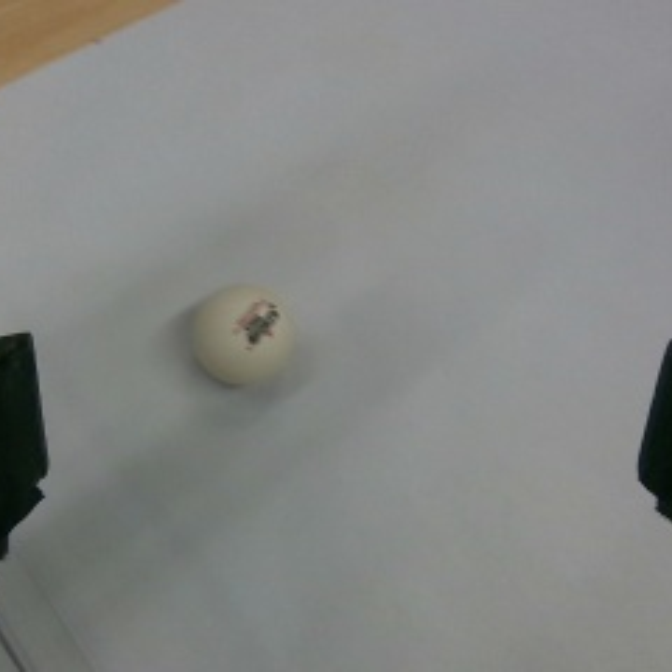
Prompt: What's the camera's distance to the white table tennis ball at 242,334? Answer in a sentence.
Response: It's roughly 0.224m from the lens.

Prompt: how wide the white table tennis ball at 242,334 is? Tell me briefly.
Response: 0.037m

